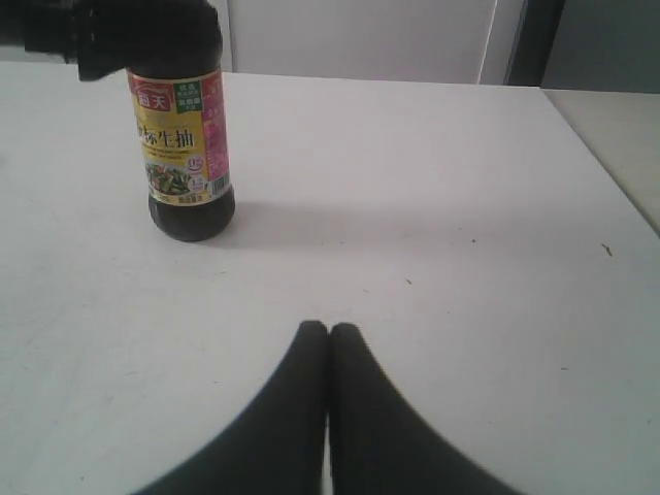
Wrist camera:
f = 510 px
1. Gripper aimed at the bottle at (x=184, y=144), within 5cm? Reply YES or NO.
NO
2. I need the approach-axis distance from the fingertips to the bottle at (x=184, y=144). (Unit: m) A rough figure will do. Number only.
0.24
